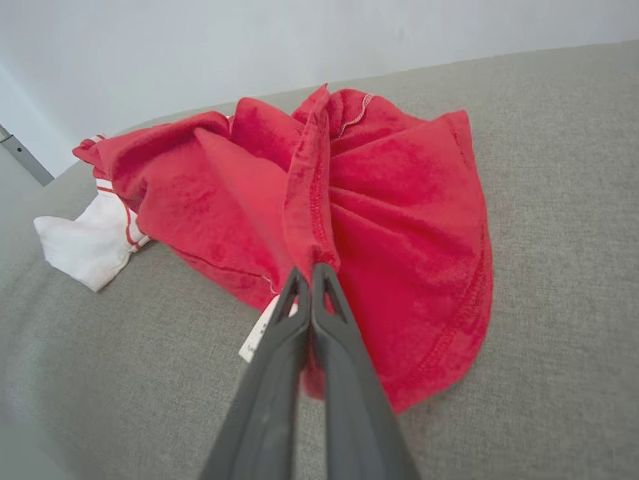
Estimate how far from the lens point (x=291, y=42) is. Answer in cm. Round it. It's about 62 cm away.
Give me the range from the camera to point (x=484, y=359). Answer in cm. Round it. Roughly 14 cm.
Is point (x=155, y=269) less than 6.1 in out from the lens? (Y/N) N
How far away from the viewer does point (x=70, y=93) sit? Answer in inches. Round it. Roughly 37 in from the viewpoint.
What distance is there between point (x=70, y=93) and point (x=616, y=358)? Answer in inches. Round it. 50 in
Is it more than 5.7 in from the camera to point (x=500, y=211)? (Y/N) Y
